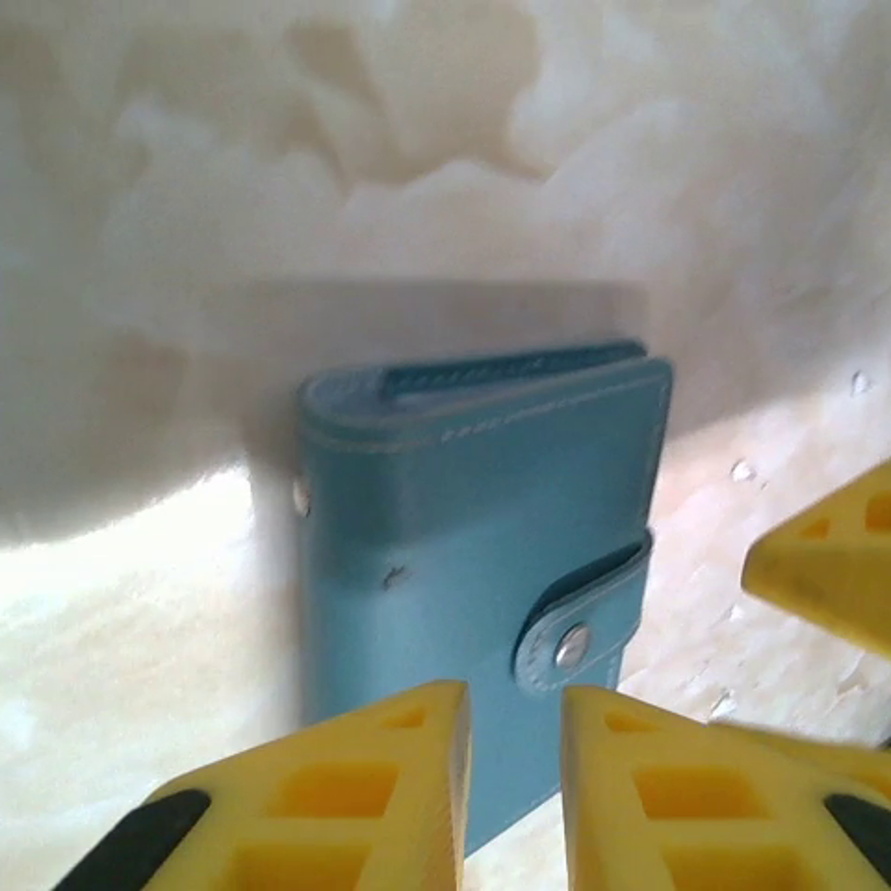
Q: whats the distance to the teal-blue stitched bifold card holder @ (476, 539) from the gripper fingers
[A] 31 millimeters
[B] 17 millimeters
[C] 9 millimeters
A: A
